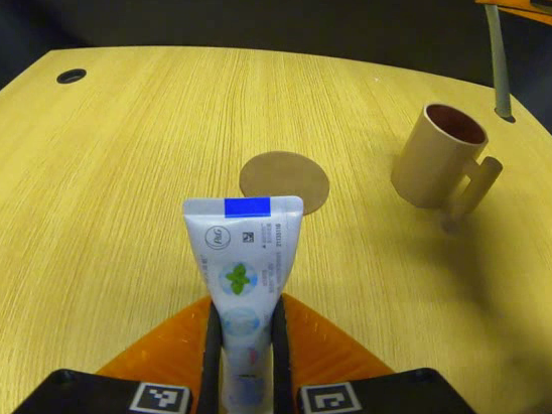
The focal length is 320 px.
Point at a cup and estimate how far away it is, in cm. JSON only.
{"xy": [438, 157], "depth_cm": 26.6}
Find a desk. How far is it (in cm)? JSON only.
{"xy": [33, 226], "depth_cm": 27.7}
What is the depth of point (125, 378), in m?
0.076
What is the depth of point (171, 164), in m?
0.359
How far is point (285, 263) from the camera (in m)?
0.119
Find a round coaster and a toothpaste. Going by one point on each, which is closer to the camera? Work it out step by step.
Round coaster: at (284, 180), depth ~ 34.6 cm
Toothpaste: at (243, 276), depth ~ 11.9 cm
Compare the depths: 11.9 < 34.6
Answer: toothpaste
